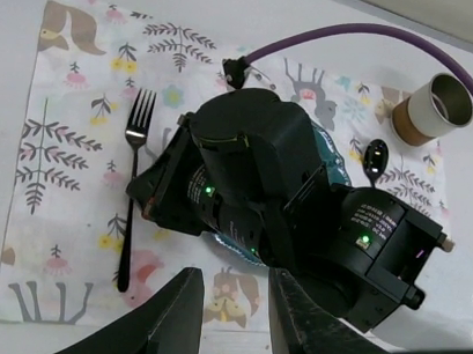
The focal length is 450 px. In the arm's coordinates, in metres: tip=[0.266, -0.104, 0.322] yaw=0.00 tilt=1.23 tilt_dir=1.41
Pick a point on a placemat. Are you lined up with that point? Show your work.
Placemat: pixel (104, 51)
Spot straight below the gripper: (109, 335)
Error right in the image ≈ -0.033 m
Error up in the image ≈ 0.296 m
Image right, in the arm's axes = (cos(yaw), sin(yaw)) = (cos(0.00), sin(0.00)) = (1.000, 0.000)
Image up, in the arm's axes = (-sin(yaw), cos(yaw)) = (0.000, 1.000)
Move = error right · image right + error up · image up = -0.033 · (1.000, 0.000) + 0.296 · (0.000, 1.000) = (-0.033, 0.296) m
Target = tip + move = (0.266, -0.104) + (-0.033, 0.296) = (0.233, 0.192) m
Length of the move = √((-0.033)² + 0.296²) = 0.298 m
Lined up (within 0.02 m)? 0.298 ≥ 0.02, so no
